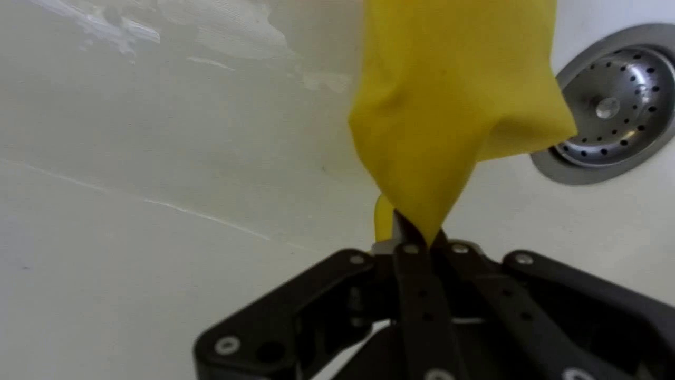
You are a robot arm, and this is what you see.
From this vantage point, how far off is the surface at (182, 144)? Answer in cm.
It's about 23.5 centimeters away.

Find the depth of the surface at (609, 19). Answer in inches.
I'd estimate 8.5 inches.

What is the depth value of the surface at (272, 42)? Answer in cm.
Depth: 20.8 centimeters.

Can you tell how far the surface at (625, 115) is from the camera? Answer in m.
0.265 meters, roughly.

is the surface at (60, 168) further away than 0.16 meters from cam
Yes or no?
yes

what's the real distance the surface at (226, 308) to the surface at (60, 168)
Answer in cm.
14.7 centimeters or so.

